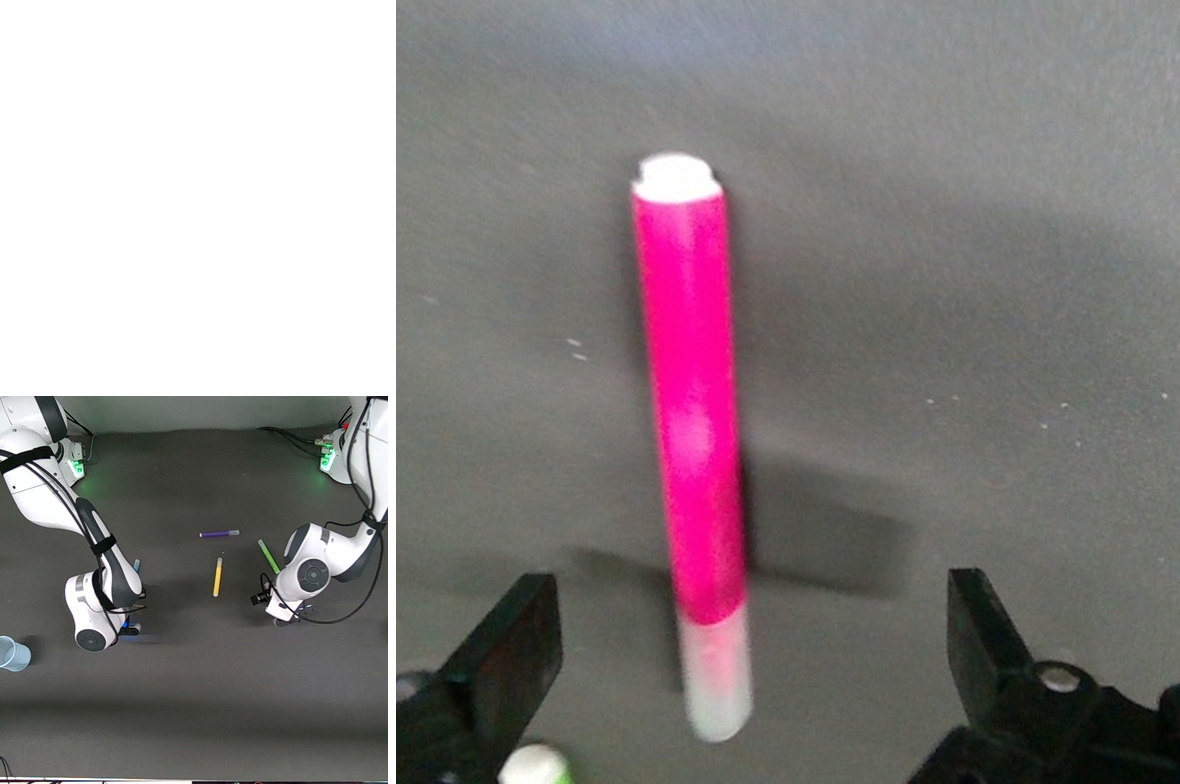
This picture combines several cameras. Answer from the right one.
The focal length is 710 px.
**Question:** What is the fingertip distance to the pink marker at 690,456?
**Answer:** The fingertips are 4.9 cm from the pink marker at 690,456.

